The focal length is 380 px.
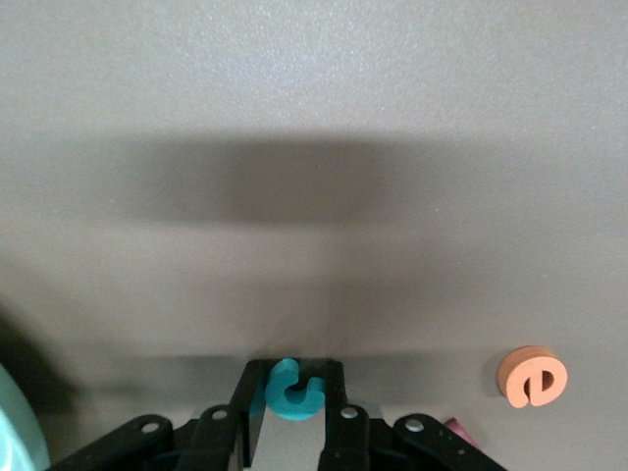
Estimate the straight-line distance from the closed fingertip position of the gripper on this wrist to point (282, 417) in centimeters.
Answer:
1.6

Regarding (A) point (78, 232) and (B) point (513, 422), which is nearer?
(A) point (78, 232)

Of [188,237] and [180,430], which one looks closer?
[180,430]

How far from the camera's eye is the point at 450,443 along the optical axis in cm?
10.1

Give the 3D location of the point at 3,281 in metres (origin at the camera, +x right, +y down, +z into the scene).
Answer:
(-0.118, 0.015, 0.141)

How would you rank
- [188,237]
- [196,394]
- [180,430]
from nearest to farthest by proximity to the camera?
[180,430] → [188,237] → [196,394]

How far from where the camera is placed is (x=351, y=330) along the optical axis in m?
0.152

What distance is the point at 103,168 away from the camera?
0.130 m

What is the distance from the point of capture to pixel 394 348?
0.509 ft

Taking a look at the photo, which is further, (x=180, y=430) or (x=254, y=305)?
(x=254, y=305)

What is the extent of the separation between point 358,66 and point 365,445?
112mm

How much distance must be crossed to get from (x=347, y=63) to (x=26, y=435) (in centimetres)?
16.8

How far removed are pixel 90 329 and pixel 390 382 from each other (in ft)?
0.404

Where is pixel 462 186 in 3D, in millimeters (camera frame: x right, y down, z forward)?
(52, -19, 135)

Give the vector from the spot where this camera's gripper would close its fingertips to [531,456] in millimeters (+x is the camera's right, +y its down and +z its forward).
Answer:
(110, 39, 11)

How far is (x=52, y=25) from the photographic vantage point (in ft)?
0.382

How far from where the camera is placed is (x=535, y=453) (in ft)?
0.574

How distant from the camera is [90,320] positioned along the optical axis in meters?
0.147

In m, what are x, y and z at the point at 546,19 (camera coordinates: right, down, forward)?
(0.073, -0.070, 0.119)

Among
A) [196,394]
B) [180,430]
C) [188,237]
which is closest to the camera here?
[180,430]

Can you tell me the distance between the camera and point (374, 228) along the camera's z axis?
139mm

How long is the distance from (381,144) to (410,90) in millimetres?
20

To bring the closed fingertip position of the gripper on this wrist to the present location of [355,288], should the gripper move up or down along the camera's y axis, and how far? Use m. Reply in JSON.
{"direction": "up", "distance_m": 0.043}

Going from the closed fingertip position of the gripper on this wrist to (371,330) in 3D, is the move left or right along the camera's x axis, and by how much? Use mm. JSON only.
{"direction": "right", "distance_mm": 32}

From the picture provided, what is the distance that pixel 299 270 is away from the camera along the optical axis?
143mm

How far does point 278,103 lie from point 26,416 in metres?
0.142

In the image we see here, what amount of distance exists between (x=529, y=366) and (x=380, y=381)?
0.060 meters
